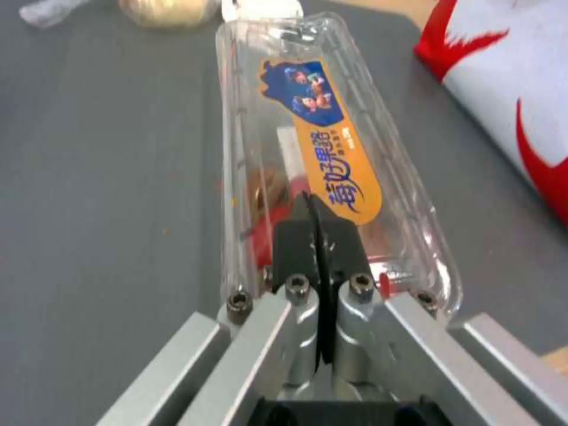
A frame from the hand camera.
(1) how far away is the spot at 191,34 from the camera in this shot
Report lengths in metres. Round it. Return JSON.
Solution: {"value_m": 0.25}
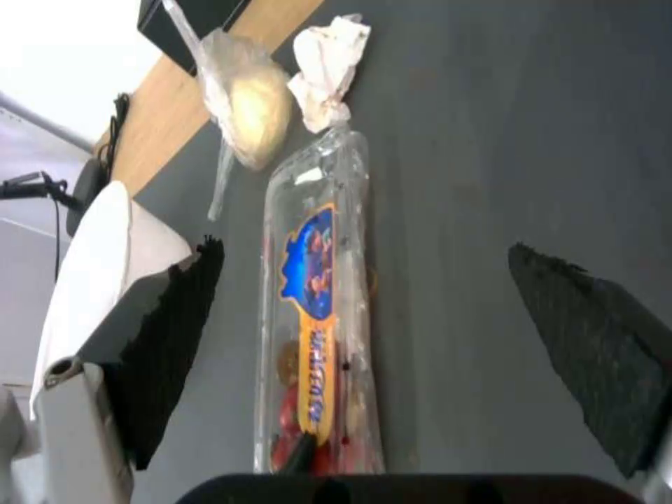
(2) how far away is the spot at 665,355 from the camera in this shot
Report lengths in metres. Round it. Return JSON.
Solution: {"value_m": 0.07}
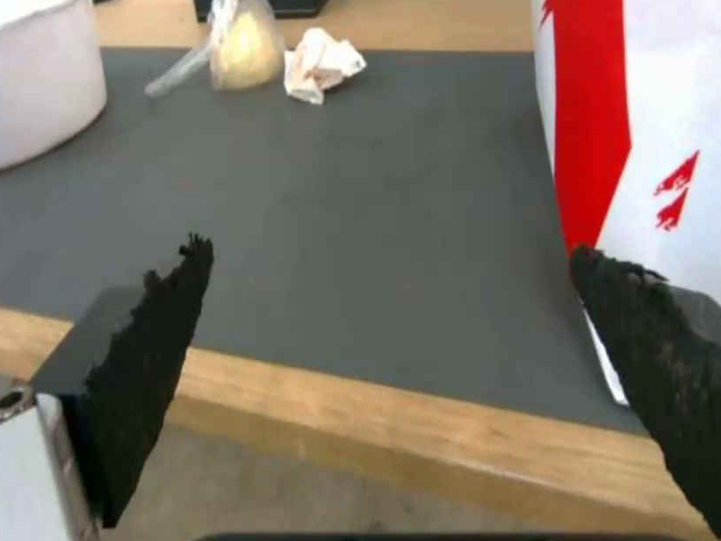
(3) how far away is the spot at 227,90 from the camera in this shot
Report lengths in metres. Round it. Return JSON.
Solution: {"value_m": 0.46}
